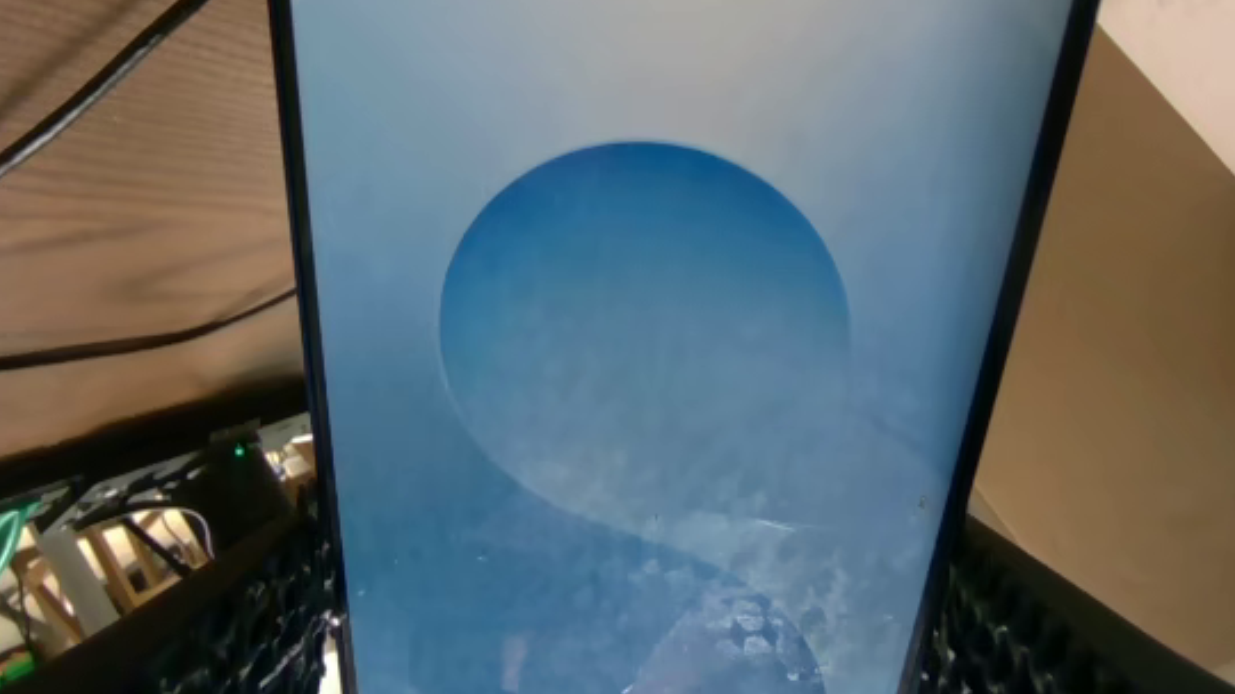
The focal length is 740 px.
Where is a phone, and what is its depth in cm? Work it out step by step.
Pixel: (676, 101)
Edge pixels: (300, 287), (1021, 287)
Span in the image = 1021 − 300 = 721 px
Real span ≈ 7.5 cm
Distance = focal length × real span ÷ span in the image = 740 × 7.5 ÷ 721 = 7.7 cm
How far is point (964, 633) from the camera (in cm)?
8.1
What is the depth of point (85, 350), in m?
0.339
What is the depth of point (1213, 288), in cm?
76.7
